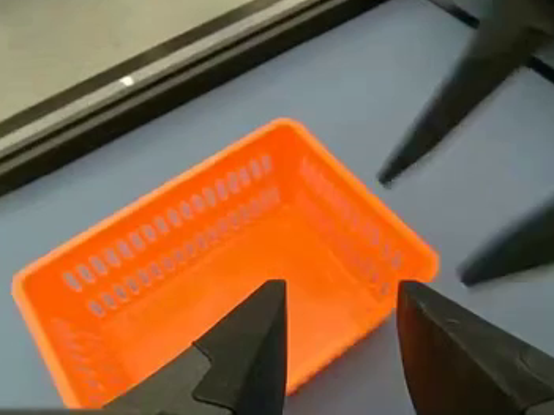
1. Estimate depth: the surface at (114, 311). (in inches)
about 10.6 inches
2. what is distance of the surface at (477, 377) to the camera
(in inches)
about 2.6 inches
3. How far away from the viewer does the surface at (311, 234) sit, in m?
about 0.290 metres
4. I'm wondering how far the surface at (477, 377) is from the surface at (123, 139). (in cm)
about 31.9 centimetres
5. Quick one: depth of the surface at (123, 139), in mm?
about 350 millimetres
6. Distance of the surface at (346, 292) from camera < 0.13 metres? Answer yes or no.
no
